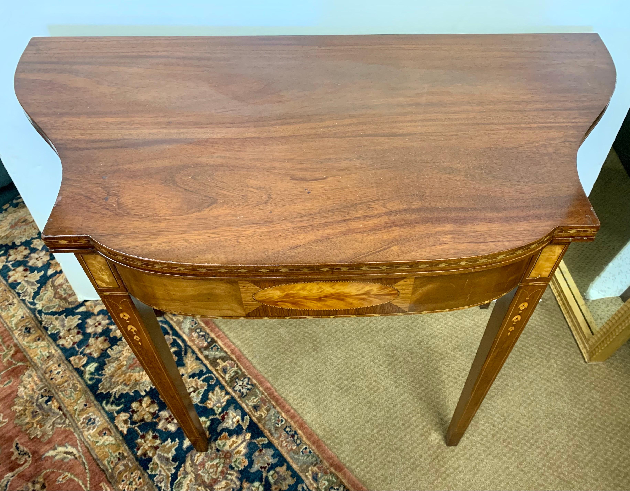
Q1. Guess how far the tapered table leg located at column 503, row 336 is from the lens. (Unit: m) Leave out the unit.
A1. 1.226

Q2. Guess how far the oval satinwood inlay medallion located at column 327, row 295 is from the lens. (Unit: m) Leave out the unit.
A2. 1.050

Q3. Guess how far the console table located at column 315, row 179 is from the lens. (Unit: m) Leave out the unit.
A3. 1.043

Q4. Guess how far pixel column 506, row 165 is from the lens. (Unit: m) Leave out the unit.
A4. 1.058

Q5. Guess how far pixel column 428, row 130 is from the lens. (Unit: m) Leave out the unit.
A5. 1.121

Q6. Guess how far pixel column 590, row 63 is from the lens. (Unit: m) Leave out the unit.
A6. 1.236

